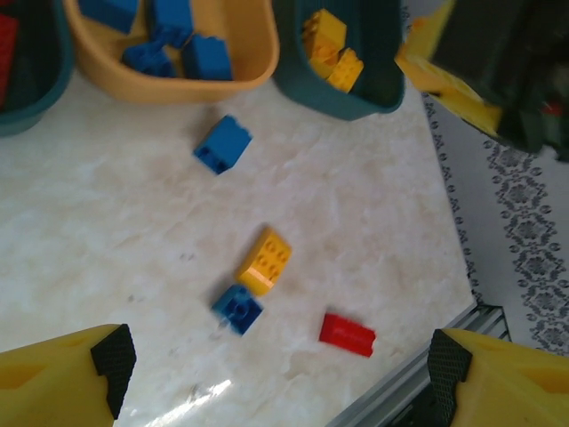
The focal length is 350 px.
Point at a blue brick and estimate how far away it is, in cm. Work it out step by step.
Position in the image: (121, 18)
Edge pixels: (86, 16), (135, 16)
Size in pixels = 135 − 86 = 49 px
Actual size ≈ 4.1 cm
Depth = focal length × actual size ÷ size in pixels = 350 × 4.1 ÷ 49 = 29.3 cm
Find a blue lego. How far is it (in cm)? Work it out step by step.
Position in the image: (236, 307)
Edge pixels: (224, 294), (253, 322)
Size in pixels = √((253 − 224)² + (322 − 294)²) = 40 px
Actual size ≈ 3.5 cm
Depth = focal length × actual size ÷ size in pixels = 350 × 3.5 ÷ 40 = 30.6 cm
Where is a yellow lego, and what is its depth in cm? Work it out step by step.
Position in the image: (260, 271)
Edge pixels: (249, 288), (281, 238)
Size in pixels = √((281 − 249)² + (288 − 238)²) = 59 px
Actual size ≈ 5.7 cm
Depth = focal length × actual size ÷ size in pixels = 350 × 5.7 ÷ 59 = 33.8 cm
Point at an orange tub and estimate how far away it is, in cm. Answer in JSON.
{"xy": [242, 22], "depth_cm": 33.0}
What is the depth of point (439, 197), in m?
0.546
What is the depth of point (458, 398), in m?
0.081
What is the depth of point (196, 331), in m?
0.302
